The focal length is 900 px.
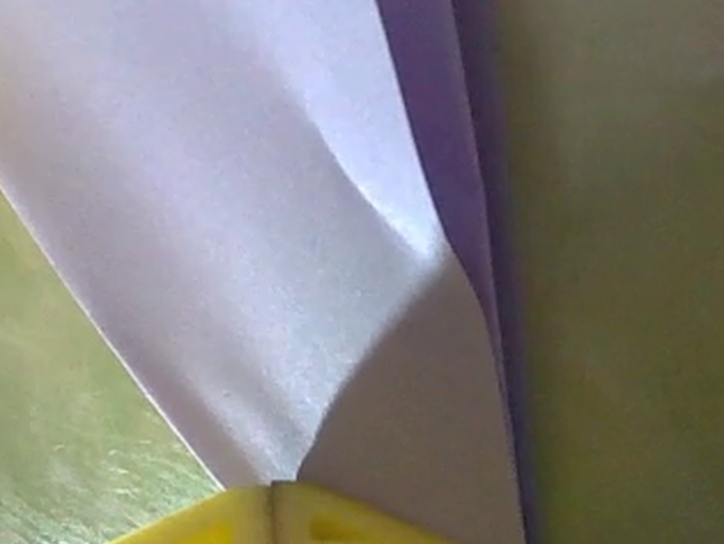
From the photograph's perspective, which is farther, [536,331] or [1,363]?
[1,363]

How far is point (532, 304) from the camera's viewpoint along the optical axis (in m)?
0.069

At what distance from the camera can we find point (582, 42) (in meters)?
0.058

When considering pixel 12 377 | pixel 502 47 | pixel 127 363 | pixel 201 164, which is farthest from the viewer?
pixel 12 377

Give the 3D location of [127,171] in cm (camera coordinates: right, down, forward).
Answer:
(-2.5, -1.1, 9.3)

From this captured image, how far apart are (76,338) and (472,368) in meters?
0.058

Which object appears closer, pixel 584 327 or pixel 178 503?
pixel 584 327

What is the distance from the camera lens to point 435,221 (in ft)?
0.233

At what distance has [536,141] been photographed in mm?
63

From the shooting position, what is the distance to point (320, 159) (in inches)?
2.98

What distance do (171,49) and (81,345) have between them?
0.153ft

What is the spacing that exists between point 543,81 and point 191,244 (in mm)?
43

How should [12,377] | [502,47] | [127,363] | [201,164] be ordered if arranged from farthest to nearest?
1. [12,377]
2. [127,363]
3. [201,164]
4. [502,47]

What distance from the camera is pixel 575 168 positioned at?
0.062 metres

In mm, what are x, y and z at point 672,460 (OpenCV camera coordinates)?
(21, 13, 67)

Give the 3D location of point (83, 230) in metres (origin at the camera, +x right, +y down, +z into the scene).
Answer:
(-0.032, -0.005, 0.102)

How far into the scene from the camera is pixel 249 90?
77 millimetres

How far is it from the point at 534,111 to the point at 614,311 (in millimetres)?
15

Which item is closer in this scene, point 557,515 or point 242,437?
point 557,515

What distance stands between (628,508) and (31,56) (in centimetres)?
7.4

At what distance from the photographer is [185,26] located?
0.260 feet

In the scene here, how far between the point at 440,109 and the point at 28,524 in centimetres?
11.0

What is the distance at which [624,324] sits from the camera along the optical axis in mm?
65
